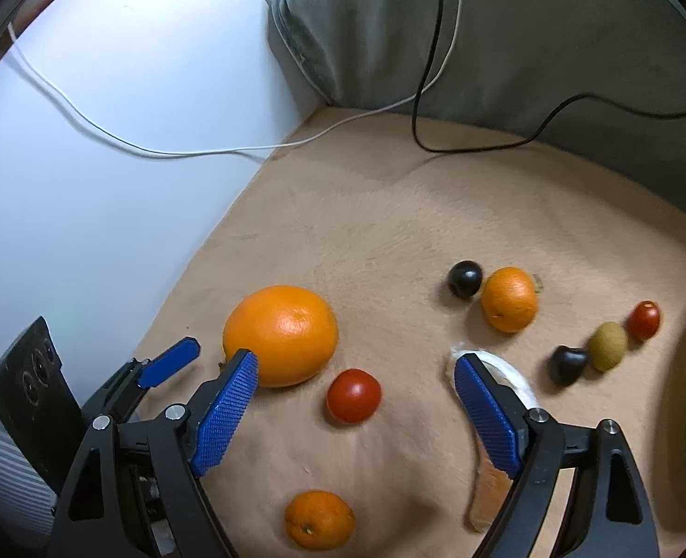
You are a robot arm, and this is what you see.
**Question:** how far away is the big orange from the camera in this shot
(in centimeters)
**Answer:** Around 14.8 centimeters.

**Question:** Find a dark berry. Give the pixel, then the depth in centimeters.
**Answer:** (465, 279), 15.2 centimeters

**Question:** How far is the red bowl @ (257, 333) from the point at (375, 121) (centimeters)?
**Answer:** No red bowl in view.

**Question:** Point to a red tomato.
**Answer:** (354, 395)

